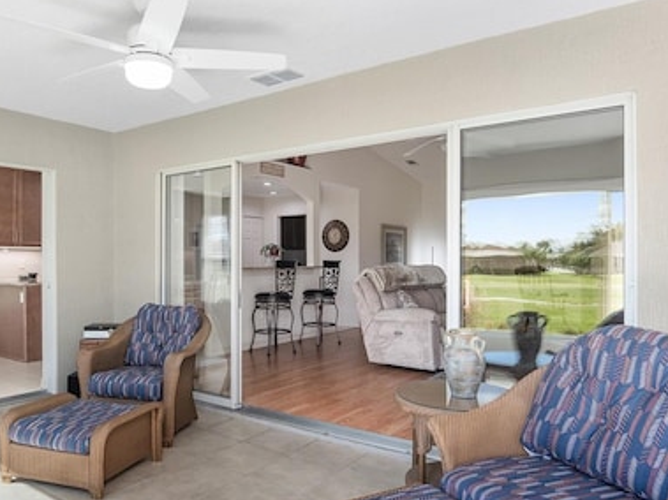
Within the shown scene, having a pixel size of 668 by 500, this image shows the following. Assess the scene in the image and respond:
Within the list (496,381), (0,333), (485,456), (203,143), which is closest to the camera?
(485,456)

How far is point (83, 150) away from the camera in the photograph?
5057mm

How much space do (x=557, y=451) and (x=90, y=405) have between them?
2.68m

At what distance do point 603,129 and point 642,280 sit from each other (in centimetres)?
84

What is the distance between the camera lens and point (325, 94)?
3.94 m

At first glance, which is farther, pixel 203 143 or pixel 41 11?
pixel 203 143

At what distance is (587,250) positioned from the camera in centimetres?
298

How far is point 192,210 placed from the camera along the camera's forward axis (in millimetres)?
4873

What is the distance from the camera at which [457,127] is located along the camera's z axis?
3355 mm

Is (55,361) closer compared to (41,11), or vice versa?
(41,11)

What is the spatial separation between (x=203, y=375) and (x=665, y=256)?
362 cm

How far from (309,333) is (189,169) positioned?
4318mm

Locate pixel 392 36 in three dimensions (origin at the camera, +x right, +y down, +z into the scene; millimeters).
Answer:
(337, -1300, 3175)

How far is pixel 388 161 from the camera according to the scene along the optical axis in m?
10.4

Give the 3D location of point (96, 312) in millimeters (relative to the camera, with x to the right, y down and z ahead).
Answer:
(-2482, 649, 5125)

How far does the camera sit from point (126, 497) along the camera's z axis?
8.91ft

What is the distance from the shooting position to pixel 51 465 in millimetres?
2762

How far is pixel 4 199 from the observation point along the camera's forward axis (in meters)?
6.17

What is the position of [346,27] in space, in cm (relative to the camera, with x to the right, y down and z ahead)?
(6, -130, 303)

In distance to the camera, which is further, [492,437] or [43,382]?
[43,382]

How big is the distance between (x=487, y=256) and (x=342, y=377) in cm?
272

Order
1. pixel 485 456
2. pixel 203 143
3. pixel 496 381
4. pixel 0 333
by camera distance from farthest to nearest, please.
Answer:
pixel 0 333
pixel 203 143
pixel 496 381
pixel 485 456

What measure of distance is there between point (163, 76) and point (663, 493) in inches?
100
